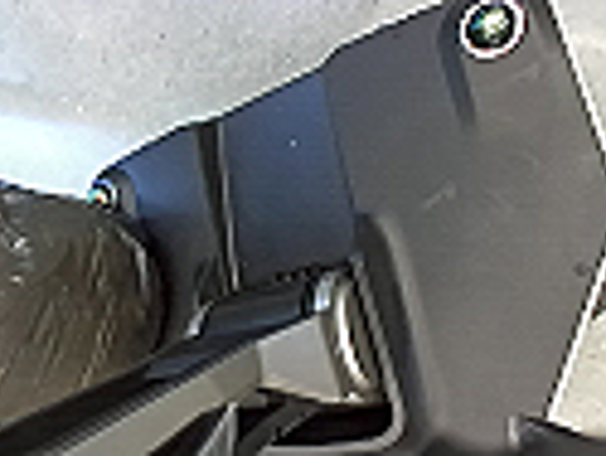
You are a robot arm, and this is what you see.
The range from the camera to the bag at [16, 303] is 39 cm.
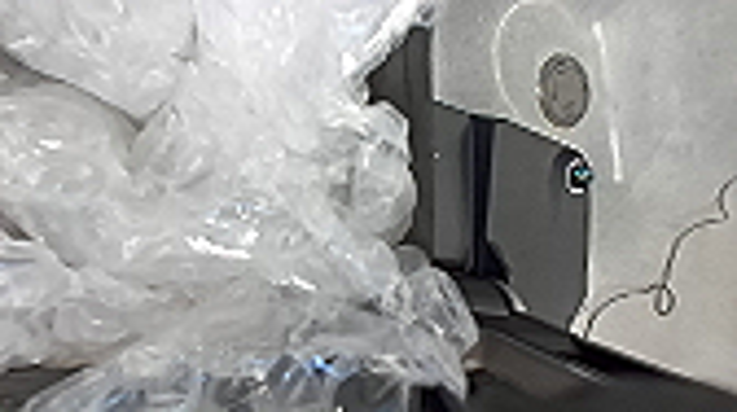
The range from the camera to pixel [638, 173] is 114 cm.
